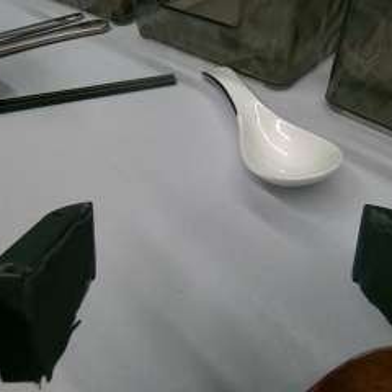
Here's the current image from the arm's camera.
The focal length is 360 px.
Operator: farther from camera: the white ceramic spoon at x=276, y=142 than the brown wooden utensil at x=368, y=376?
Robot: Yes.
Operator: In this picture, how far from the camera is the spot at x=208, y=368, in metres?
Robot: About 0.121 m.
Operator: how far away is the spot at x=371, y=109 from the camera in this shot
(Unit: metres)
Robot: 0.190 m, roughly.
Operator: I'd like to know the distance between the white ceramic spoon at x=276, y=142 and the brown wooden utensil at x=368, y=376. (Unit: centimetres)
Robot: approx 10.9 cm
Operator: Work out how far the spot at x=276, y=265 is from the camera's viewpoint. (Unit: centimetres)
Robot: 14.5 cm.
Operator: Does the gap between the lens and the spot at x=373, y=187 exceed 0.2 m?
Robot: No.
